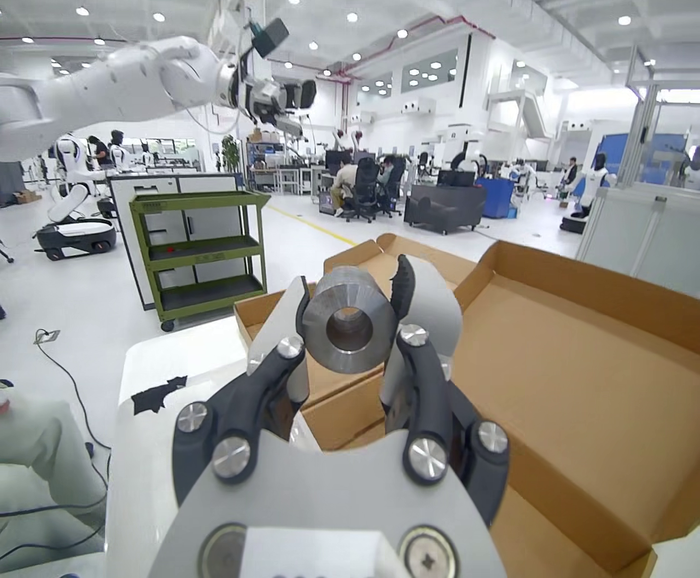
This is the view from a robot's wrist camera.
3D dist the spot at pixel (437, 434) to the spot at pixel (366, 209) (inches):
148.5
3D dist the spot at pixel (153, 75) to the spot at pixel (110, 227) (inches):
119.7
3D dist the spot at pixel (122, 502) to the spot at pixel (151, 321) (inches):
66.2
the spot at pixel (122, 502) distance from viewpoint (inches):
8.8
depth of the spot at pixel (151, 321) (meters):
1.593
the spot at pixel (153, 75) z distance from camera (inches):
16.3
